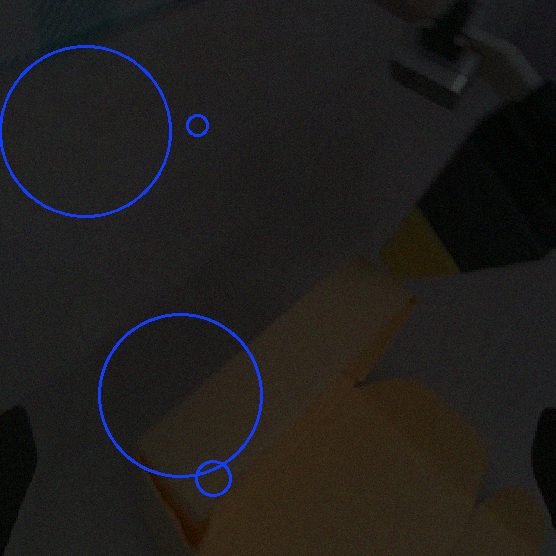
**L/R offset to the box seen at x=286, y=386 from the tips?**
Right: 0.3 centimeters

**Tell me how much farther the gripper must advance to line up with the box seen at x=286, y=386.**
Roughly 10.5 centimeters

